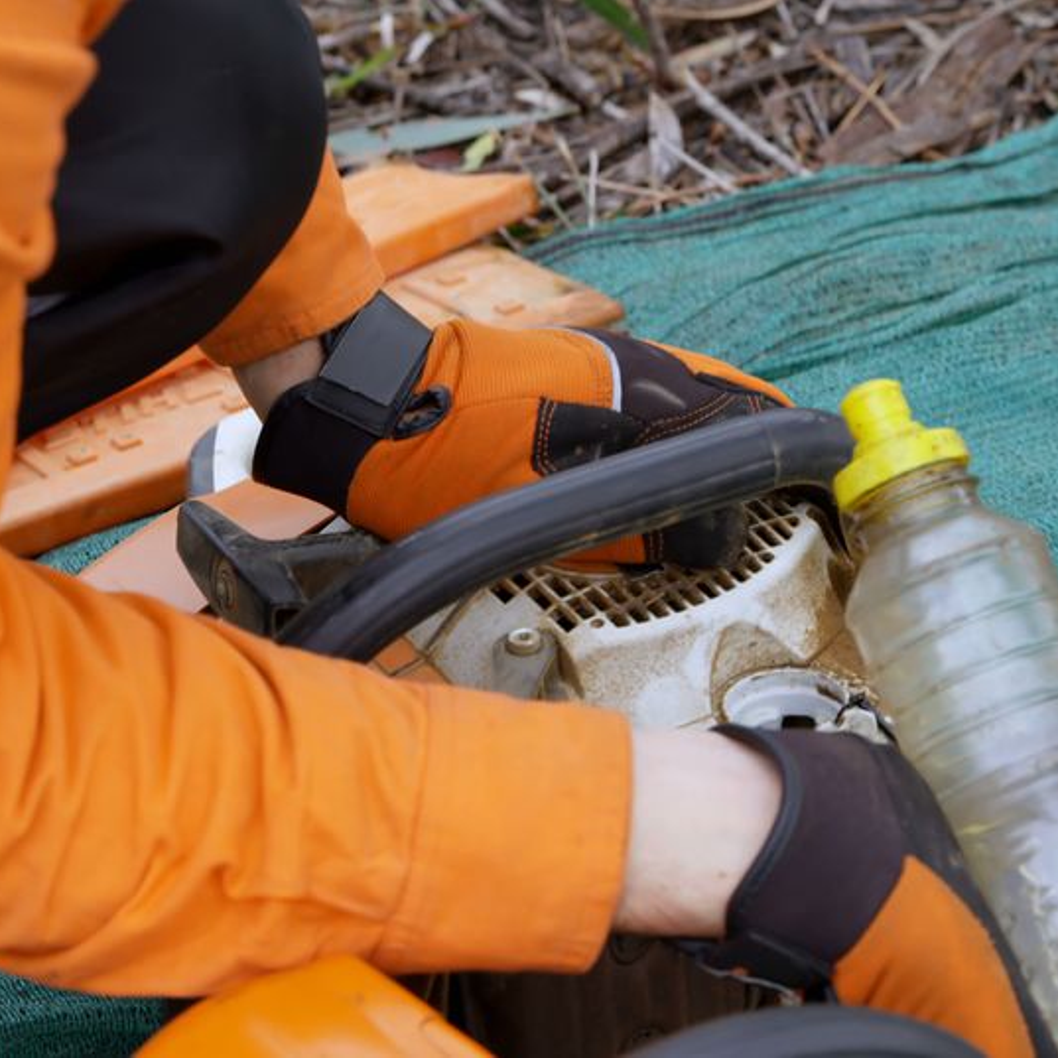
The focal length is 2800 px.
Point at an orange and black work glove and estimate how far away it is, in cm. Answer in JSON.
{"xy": [491, 422], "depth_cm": 108.0}
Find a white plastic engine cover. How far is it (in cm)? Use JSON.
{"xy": [670, 633], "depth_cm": 101.9}
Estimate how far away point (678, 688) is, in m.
1.013
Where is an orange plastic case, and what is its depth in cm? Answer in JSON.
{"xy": [201, 391], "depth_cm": 140.8}
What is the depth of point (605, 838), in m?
0.861
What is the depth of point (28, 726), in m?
0.821
